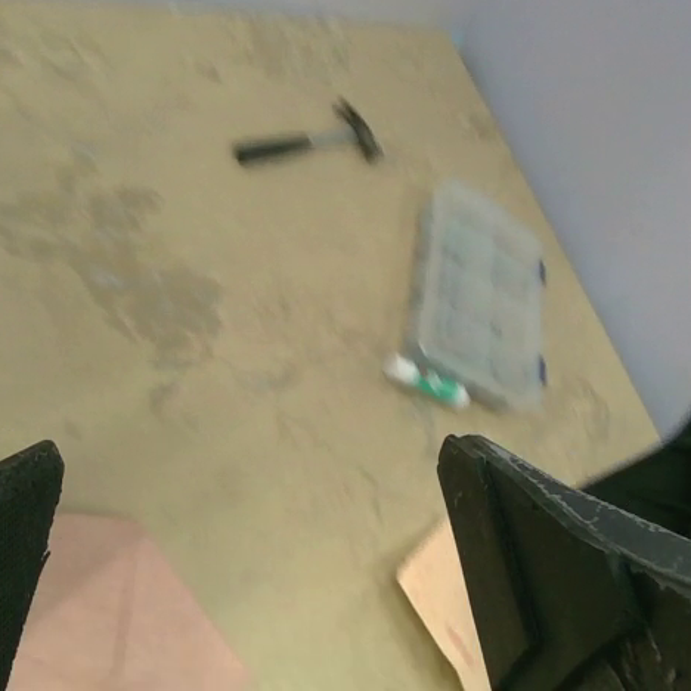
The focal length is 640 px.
Work out how far the hammer is from the camera's viewpoint.
Roughly 21.4 inches

Is the target, the pink envelope at 123,635, left or right of where the fingers are?
Left

Along the approach axis only, how far from the fingertips to the pink envelope at 123,635?
Roughly 1.4 inches

